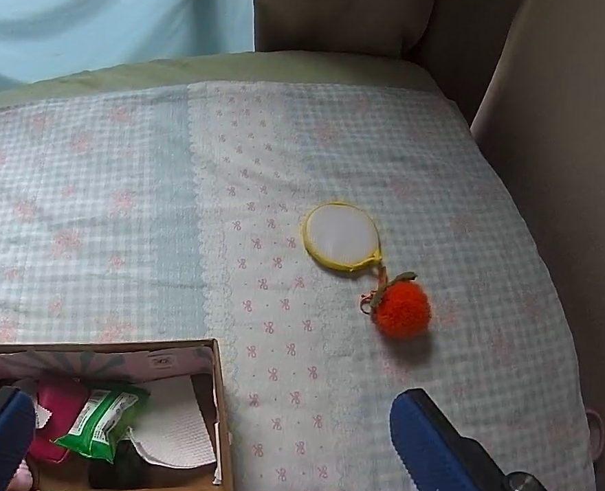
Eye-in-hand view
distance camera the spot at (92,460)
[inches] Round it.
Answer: 15
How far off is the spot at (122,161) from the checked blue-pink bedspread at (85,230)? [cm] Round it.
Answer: 14
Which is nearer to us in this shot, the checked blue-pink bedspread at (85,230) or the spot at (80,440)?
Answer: spot at (80,440)
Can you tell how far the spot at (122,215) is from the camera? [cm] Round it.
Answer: 57
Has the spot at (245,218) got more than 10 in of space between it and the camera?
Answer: Yes
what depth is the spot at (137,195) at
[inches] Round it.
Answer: 23
